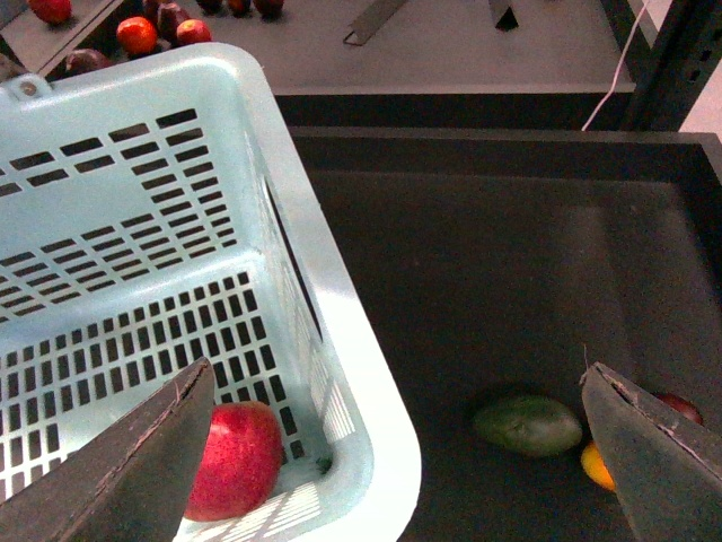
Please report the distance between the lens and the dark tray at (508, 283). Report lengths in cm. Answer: 58.7 cm
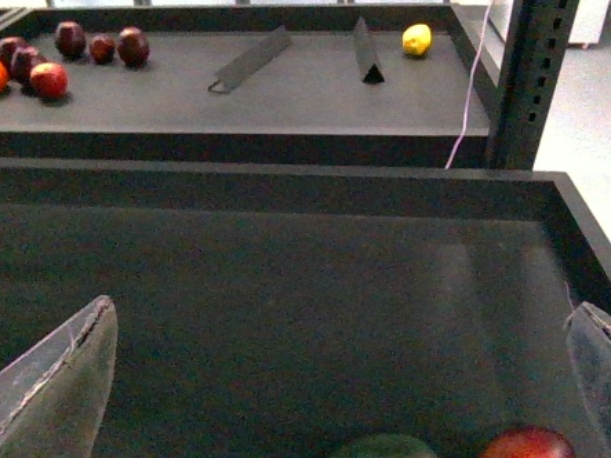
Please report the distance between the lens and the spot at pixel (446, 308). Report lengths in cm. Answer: 67.0 cm
